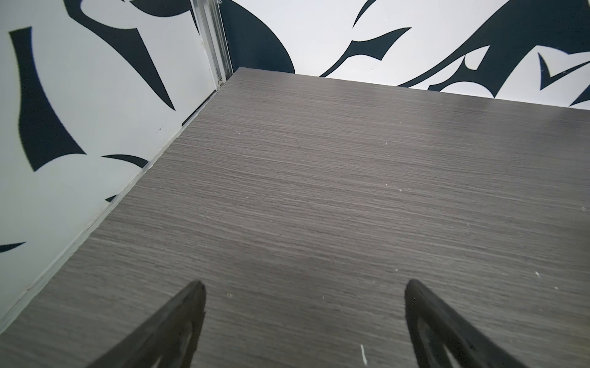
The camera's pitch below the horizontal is 49 degrees.
